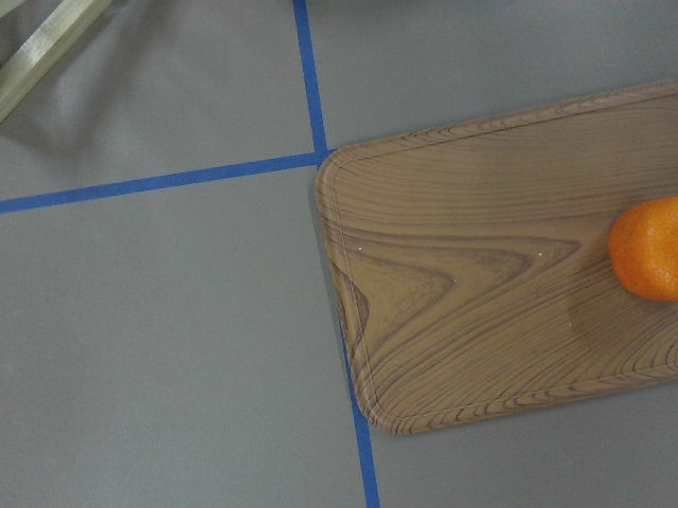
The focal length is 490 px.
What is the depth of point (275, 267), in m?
0.378
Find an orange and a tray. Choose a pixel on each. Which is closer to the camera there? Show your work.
Orange: at (643, 235), depth ≈ 31.6 cm
Tray: at (485, 307), depth ≈ 36.0 cm
Comparison: 31.6 < 36.0
Closer to the camera: orange
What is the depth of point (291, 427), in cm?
37.2
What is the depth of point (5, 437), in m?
0.379
